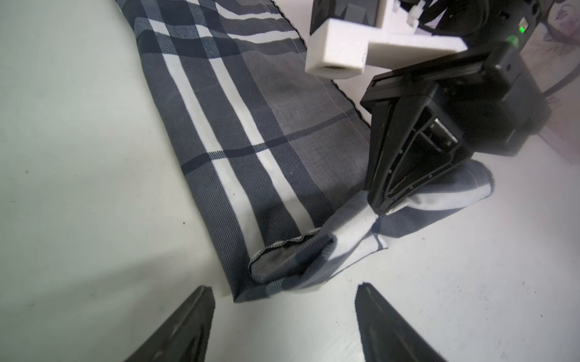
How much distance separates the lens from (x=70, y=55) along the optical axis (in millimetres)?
178

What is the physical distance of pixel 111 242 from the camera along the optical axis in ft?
0.415

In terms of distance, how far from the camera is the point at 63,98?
159mm

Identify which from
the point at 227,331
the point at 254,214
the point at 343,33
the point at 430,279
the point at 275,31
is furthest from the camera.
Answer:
the point at 275,31

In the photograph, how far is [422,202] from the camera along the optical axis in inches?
5.42

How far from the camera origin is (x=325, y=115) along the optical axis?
235mm

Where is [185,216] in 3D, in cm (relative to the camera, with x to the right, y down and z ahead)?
(-7.3, 2.5, 14.5)

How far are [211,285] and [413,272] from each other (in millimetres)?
166

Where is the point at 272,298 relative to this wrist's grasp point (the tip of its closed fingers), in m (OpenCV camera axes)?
(-0.011, 0.026, 0.042)

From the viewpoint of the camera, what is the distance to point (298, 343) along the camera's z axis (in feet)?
0.427

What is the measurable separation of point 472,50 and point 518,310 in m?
0.236

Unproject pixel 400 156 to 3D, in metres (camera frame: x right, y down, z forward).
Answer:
(0.069, -0.013, 0.124)

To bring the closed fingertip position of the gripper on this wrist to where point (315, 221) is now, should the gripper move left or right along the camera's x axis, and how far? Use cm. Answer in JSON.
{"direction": "right", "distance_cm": 2.3}

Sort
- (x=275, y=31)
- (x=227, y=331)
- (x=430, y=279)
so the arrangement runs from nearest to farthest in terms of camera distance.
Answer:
(x=227, y=331)
(x=430, y=279)
(x=275, y=31)

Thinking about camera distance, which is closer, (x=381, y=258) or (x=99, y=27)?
(x=381, y=258)

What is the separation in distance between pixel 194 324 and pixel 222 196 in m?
0.091

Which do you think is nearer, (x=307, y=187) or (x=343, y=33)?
(x=343, y=33)

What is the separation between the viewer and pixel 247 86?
221 millimetres

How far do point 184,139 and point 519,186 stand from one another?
43.6 cm

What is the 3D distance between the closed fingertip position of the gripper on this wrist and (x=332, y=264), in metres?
0.030

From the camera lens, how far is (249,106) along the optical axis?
20.9cm

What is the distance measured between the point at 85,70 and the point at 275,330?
25.1 cm

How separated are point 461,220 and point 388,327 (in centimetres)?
22.1

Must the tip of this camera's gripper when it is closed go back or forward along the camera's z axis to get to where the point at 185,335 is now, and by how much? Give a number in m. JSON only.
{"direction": "back", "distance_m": 0.025}

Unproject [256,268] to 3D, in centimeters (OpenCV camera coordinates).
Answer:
(-2.1, 5.7, 13.8)

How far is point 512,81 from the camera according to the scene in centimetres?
10.2

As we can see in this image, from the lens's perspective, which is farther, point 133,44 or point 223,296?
point 133,44
